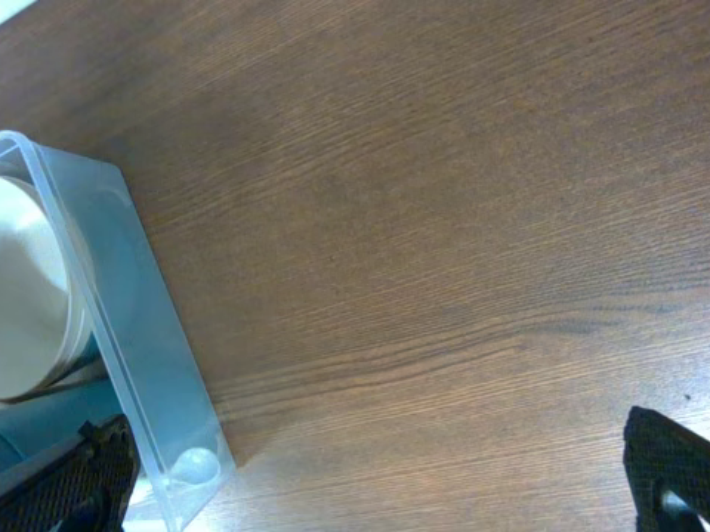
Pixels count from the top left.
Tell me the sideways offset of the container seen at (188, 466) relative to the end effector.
134 mm left, roughly.
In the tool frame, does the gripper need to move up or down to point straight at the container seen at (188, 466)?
Move down.
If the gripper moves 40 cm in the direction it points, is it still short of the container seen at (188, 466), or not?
no
